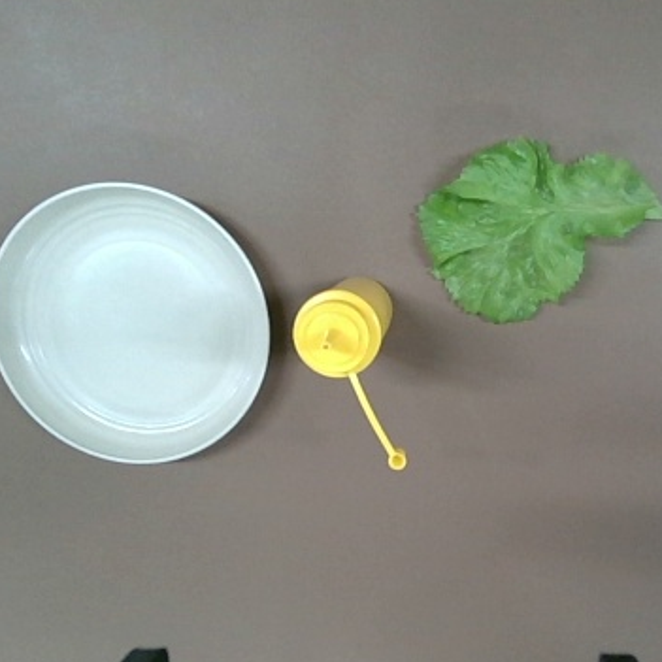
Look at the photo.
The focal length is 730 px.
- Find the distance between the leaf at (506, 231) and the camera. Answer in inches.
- approximately 20.0 in
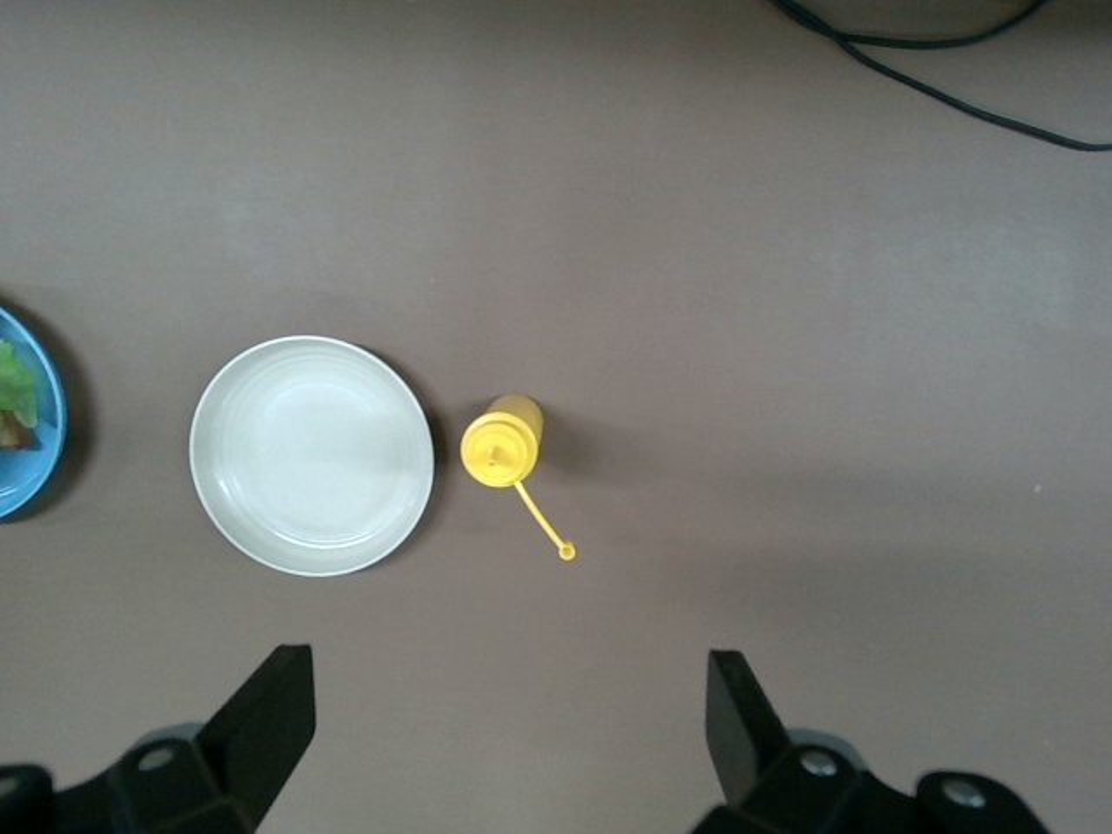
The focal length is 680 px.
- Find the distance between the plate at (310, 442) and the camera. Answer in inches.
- approximately 21.9 in
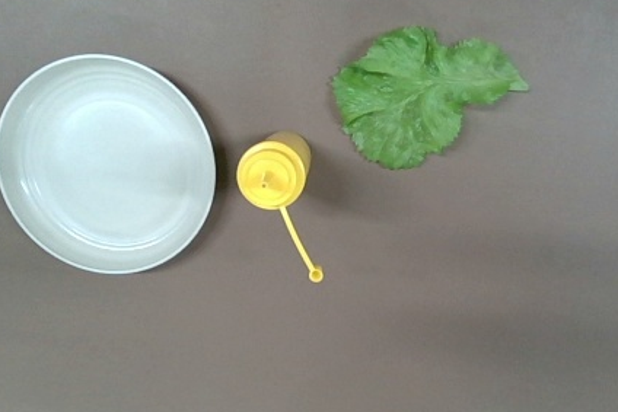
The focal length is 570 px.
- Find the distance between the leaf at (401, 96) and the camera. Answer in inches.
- approximately 19.9 in
